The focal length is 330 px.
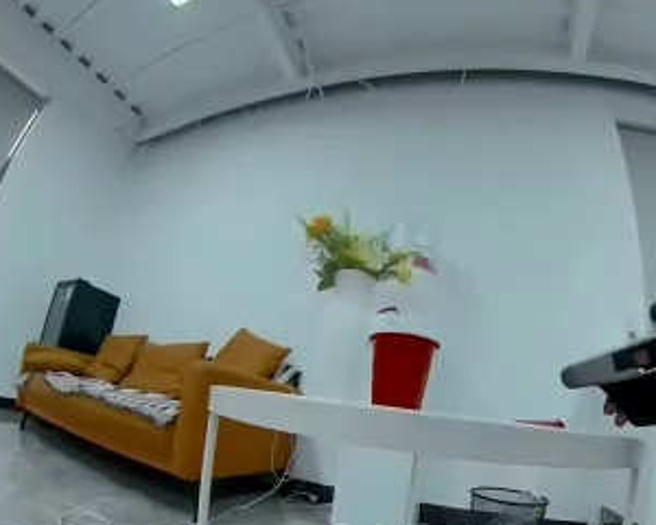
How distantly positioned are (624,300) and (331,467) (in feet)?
5.242

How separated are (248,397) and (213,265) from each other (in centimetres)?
208.3

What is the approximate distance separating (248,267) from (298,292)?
41.9cm

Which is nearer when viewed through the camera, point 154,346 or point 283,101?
point 154,346

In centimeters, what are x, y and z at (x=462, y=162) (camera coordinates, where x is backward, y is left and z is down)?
(-184.0, -73.4, -60.0)

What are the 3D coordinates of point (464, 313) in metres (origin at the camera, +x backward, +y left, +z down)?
(-1.426, -0.623, 0.216)

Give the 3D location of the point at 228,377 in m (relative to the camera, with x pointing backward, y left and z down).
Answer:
(-1.106, 0.356, 0.379)

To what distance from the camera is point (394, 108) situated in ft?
7.438

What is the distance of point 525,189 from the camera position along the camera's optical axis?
161.5cm

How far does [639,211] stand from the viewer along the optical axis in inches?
57.05

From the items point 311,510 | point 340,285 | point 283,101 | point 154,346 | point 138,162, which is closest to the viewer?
point 340,285

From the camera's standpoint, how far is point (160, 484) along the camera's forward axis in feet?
3.935

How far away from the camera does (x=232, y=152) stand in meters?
2.730

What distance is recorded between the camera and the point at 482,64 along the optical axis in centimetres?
202.2

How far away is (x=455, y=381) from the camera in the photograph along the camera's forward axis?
129.5cm

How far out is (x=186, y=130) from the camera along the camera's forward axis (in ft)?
10.706

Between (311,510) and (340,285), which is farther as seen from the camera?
(311,510)

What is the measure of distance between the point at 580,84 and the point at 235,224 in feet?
8.180

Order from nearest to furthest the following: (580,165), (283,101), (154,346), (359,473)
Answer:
(359,473) < (580,165) < (154,346) < (283,101)

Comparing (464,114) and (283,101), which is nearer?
(464,114)

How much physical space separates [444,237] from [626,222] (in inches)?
37.77

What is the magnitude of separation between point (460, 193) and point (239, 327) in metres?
1.429

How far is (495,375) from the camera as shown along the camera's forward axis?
123.9 cm
